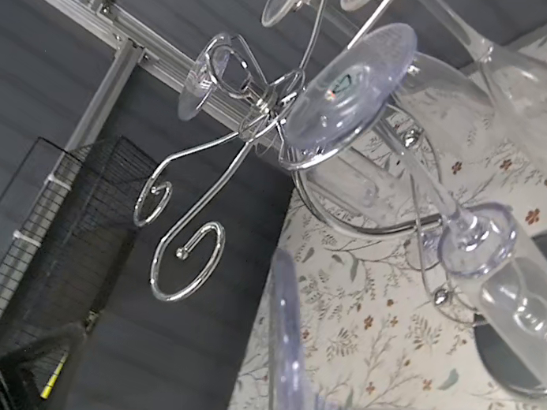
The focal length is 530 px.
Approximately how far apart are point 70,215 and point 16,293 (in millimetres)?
125

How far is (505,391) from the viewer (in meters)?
0.471

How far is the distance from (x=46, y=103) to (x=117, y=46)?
0.515ft

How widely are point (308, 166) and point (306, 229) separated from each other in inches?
27.01

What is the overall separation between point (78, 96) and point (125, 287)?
0.299 meters

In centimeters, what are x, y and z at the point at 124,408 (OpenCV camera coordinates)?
(-22.1, 28.3, 82.1)

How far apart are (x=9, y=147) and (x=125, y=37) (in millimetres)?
259

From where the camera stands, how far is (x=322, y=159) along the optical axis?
219 mm

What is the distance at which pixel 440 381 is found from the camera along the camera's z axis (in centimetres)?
53.7

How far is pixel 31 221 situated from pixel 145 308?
21.3cm

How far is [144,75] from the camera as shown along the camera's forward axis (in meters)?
0.946

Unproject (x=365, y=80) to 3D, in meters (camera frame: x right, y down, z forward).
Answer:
(0.040, -0.052, 0.229)

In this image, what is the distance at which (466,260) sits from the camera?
27.2 centimetres

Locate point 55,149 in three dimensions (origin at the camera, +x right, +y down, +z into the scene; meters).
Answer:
(-0.335, -0.083, 0.835)

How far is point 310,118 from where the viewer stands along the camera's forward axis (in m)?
0.242

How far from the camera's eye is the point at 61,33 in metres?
0.877

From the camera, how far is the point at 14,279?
75.1cm

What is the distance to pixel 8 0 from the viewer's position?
84.2 cm
